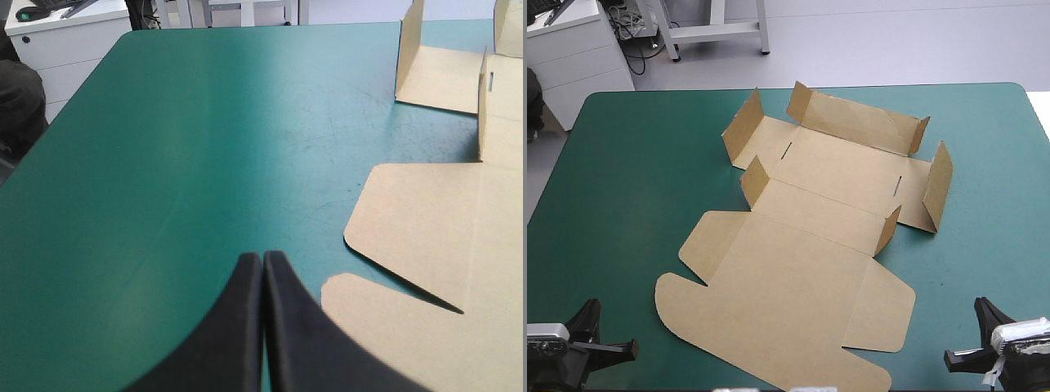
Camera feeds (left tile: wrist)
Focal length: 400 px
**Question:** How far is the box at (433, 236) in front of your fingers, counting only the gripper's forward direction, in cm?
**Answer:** Approx. 20.7 cm

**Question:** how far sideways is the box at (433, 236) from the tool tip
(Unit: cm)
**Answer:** Right by 15.1 cm

